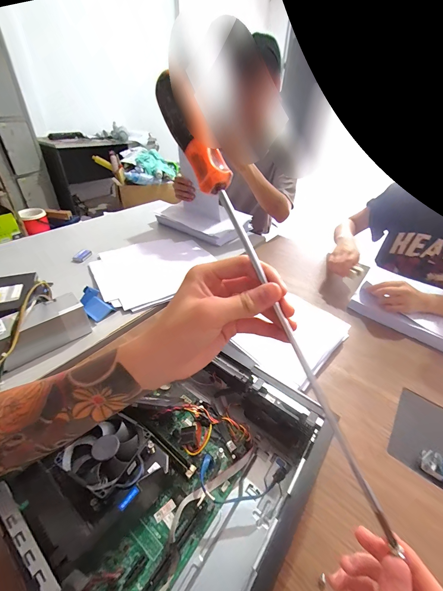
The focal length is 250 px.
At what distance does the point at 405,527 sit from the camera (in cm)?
32.3

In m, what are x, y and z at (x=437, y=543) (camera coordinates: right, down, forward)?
(0.262, 0.301, 0.309)

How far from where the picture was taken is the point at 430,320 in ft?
2.024

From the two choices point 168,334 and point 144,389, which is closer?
point 168,334

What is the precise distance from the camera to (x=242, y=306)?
7.68 inches

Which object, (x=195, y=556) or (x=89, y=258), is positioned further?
(x=89, y=258)

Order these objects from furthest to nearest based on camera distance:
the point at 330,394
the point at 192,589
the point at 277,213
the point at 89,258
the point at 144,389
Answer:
1. the point at 277,213
2. the point at 89,258
3. the point at 330,394
4. the point at 192,589
5. the point at 144,389

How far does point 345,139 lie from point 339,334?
0.953 metres

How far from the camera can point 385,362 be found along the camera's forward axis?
54.5 centimetres

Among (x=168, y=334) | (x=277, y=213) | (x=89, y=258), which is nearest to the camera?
(x=168, y=334)

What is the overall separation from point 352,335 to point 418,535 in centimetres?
35.1

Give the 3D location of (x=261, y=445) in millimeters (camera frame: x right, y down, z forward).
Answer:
(62, 229, 388)

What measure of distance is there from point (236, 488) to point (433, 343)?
1.746 ft

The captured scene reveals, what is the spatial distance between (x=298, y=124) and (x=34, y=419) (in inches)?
48.34

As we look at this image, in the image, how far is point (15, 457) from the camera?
0.226 m

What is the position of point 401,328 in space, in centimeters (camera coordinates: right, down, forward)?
(42.5, 7.9, 59.9)

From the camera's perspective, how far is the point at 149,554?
28.7cm

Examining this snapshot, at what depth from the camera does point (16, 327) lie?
1.453 feet

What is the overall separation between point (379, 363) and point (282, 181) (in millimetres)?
789

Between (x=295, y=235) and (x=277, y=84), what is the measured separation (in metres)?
0.668

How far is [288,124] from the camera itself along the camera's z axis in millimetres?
1018

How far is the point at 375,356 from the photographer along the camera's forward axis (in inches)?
21.85

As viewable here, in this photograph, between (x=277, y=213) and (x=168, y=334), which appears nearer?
(x=168, y=334)
